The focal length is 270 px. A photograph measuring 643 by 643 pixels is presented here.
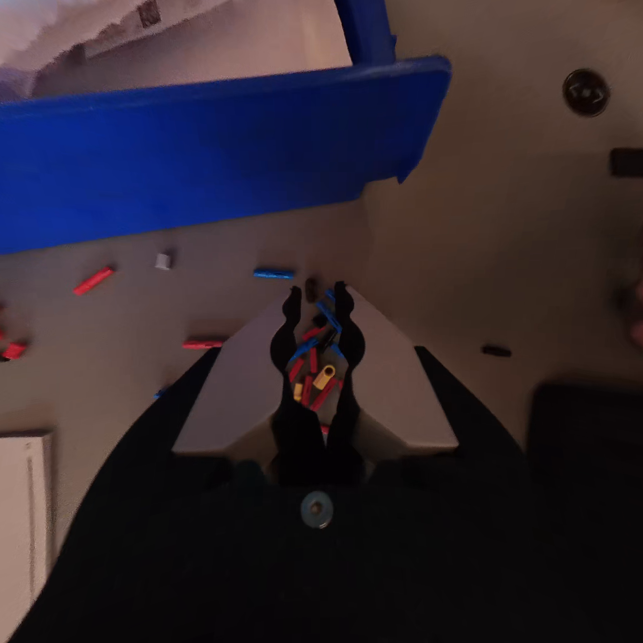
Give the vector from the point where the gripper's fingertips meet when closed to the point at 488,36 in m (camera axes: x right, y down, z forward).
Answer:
(0.115, -0.183, 0.034)

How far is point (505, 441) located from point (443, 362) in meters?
0.115

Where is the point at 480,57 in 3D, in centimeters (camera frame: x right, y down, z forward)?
(10.9, -18.2, 18.6)

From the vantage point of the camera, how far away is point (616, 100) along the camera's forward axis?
191 millimetres

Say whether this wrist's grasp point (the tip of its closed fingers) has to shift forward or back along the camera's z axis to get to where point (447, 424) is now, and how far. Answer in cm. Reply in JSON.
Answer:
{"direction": "back", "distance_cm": 8.3}

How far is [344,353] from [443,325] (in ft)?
0.321

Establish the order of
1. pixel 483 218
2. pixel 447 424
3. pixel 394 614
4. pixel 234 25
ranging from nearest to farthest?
1. pixel 394 614
2. pixel 447 424
3. pixel 234 25
4. pixel 483 218

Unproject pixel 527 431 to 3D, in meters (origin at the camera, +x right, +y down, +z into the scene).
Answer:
(0.135, 0.072, 0.177)

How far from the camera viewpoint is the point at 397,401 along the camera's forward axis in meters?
0.076

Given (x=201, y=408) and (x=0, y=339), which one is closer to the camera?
(x=201, y=408)

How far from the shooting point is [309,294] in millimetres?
168

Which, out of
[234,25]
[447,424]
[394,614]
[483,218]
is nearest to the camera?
[394,614]

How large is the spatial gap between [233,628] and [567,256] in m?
0.248

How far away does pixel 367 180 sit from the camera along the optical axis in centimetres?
14.3

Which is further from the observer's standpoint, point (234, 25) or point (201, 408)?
point (234, 25)

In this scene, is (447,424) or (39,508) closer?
(447,424)

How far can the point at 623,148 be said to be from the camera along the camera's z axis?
0.187 meters

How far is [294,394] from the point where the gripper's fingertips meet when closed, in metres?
0.062

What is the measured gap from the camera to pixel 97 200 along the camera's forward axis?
0.375 feet

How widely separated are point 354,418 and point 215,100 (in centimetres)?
9.2

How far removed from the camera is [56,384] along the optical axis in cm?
15.8

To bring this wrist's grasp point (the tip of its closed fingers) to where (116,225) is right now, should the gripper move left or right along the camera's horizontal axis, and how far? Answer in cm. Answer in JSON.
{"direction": "left", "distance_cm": 11.1}

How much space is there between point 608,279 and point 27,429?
379 mm

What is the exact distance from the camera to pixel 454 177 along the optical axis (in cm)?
18.1

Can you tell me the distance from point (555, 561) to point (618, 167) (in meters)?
0.263

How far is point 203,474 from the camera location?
59mm

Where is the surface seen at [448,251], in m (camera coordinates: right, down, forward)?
(0.084, -0.046, 0.178)
